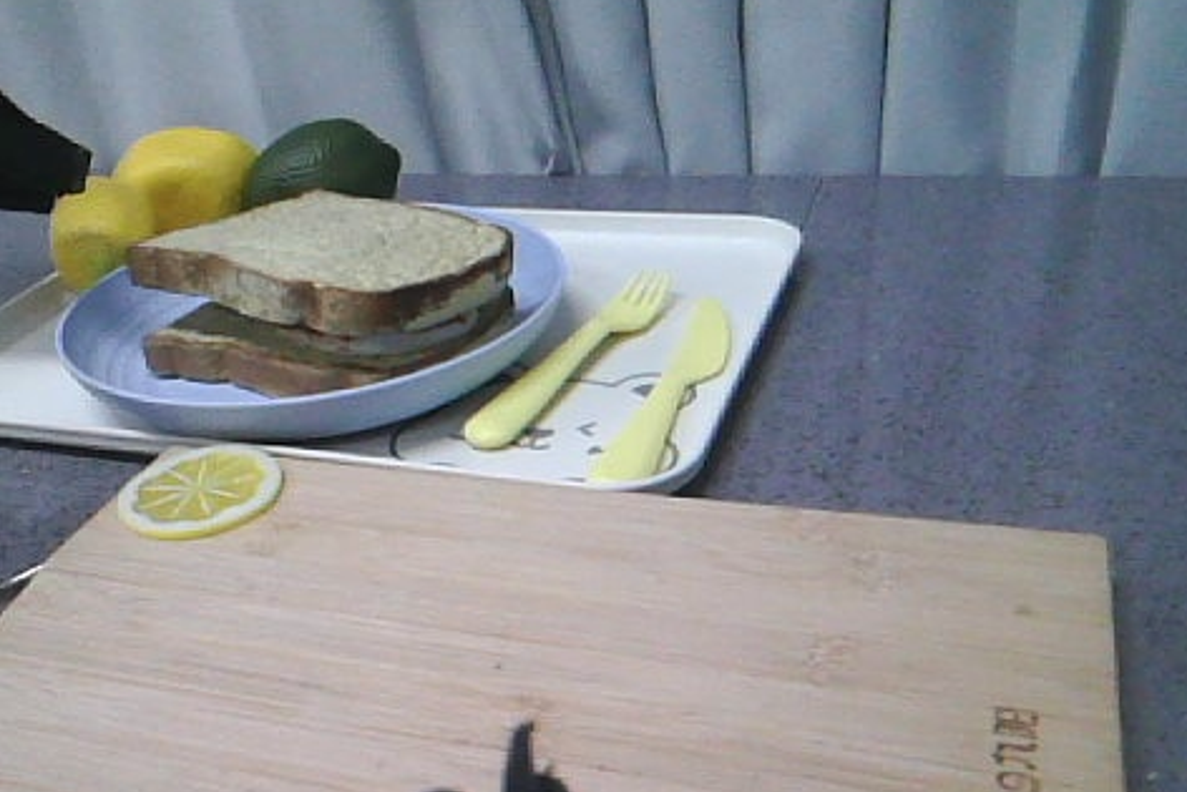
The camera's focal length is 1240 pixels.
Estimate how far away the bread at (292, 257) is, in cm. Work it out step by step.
Real size ≈ 15.0 cm
Edge pixels: (157, 237), (502, 288)
Size in the image = √((502 − 157)² + (288 − 237)²) = 349 px
Depth = focal length × real size ÷ size in the image = 1240 × 15.0 ÷ 349 = 53.3 cm
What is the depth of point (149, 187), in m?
0.66
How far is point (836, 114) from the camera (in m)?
0.69
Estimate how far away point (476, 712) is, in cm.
33.5
